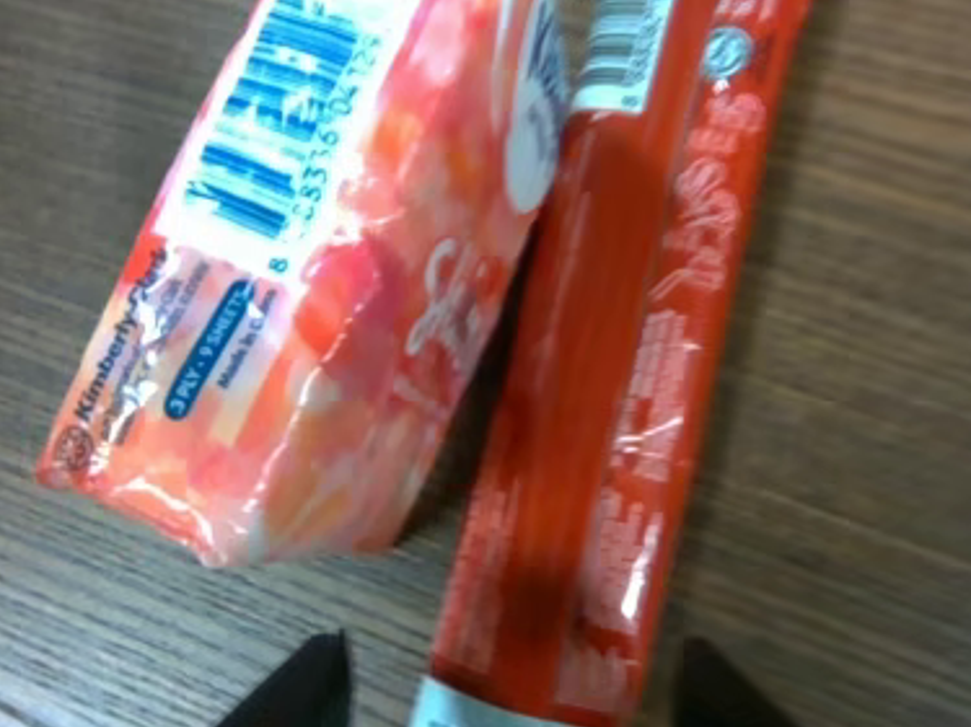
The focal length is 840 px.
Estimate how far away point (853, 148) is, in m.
0.126
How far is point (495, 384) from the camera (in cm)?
12.8
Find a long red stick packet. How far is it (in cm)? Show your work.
Location: (526, 705)
Endpoints: (516, 347), (707, 395)
Span in pixels = √((707 - 516)² + (395 - 347)²) = 197 px
Physical span ≈ 2.7 cm
Distance from the camera = focal length × physical span / span in pixels = 840 × 2.7 / 197 = 11.5 cm
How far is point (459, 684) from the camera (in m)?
0.111
